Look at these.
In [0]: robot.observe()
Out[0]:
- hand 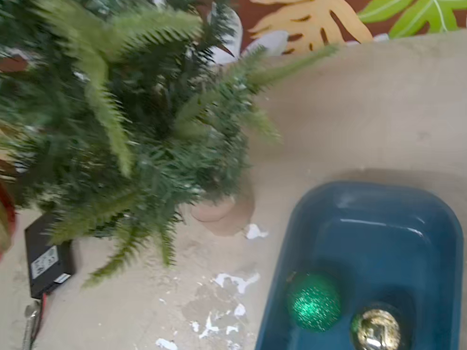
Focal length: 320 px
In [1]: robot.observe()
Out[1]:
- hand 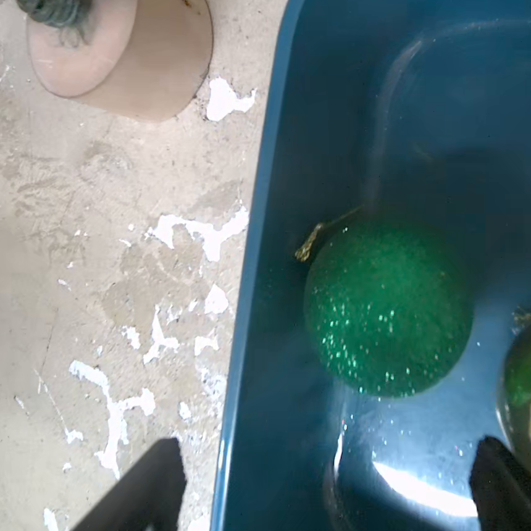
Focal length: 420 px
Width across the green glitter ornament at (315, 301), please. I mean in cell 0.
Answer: 0.054 meters
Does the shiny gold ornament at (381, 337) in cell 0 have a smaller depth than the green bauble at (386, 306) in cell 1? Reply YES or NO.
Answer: NO
